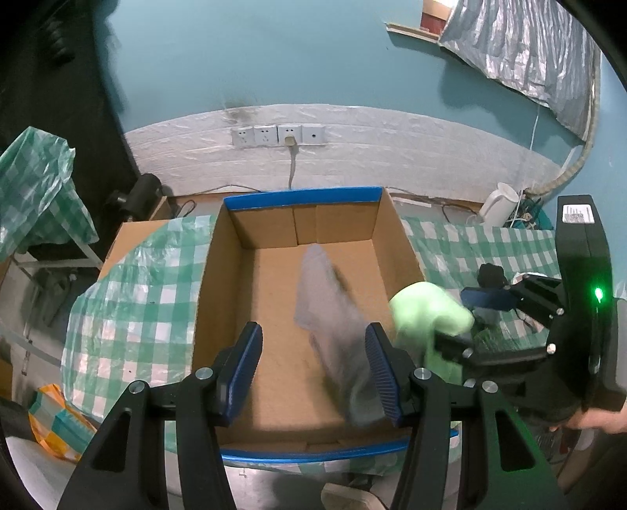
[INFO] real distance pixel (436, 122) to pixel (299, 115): 497 millimeters
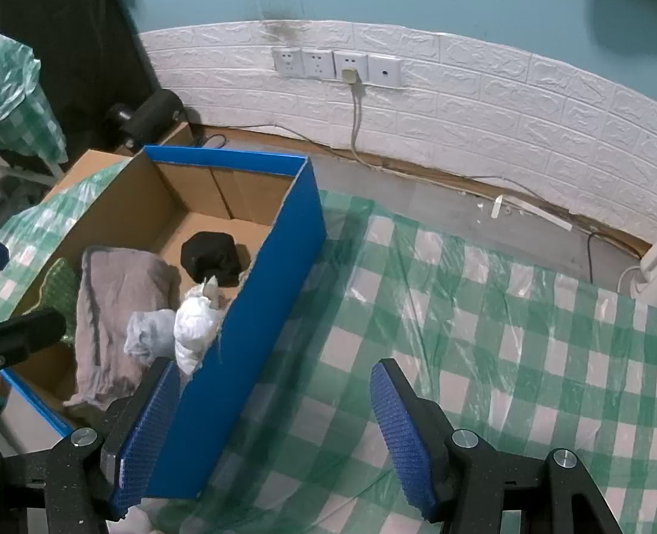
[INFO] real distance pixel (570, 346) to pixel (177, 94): 1197 millimeters
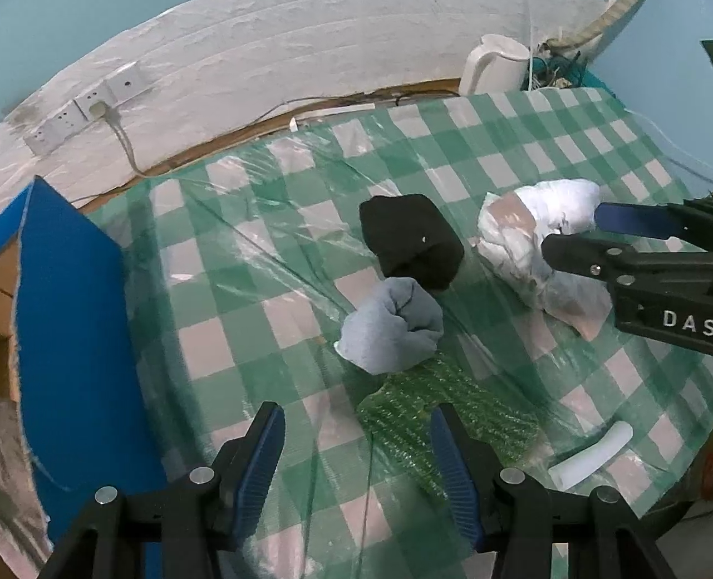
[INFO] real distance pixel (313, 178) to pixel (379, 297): 132 millimeters
